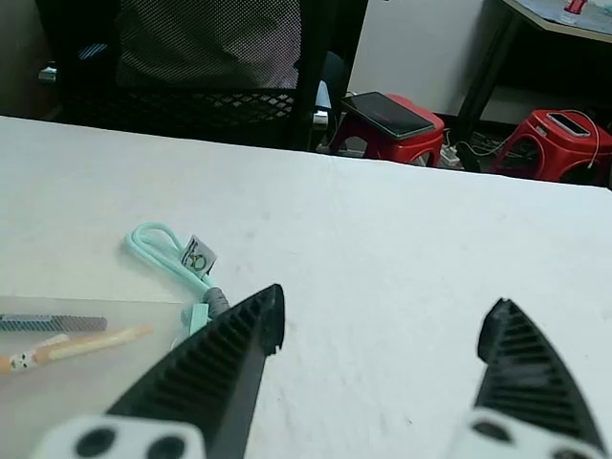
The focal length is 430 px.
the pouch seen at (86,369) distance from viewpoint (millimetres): 271
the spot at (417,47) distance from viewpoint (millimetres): 1938
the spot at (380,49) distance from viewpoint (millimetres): 1926
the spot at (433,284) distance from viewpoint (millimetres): 382
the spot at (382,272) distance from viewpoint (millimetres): 382
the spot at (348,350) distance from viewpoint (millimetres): 315
